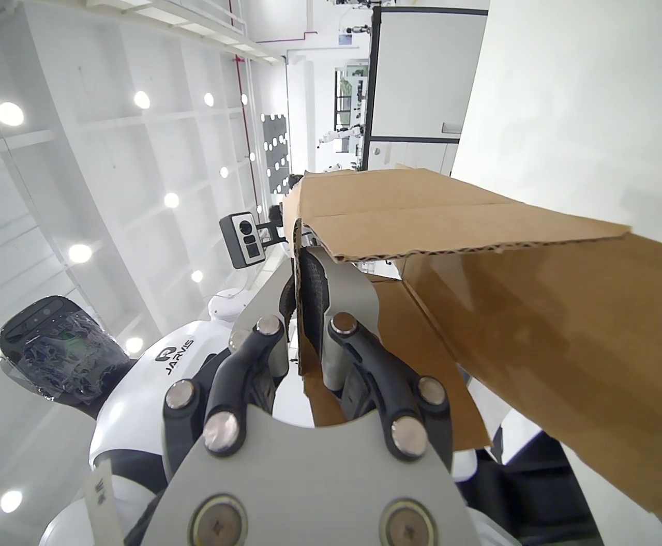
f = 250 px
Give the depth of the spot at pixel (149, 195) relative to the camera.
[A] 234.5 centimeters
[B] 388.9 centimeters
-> [B] 388.9 centimeters
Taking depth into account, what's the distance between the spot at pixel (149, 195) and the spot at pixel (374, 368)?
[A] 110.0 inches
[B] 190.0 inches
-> [B] 190.0 inches
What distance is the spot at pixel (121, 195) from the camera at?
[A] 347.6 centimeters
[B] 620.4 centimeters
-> [A] 347.6 centimeters
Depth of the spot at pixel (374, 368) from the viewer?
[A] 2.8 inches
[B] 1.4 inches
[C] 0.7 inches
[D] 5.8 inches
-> [A] 2.8 inches
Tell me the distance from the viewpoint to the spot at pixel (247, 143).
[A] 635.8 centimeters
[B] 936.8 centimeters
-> [A] 635.8 centimeters
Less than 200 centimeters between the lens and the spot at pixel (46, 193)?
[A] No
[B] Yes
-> [A] No
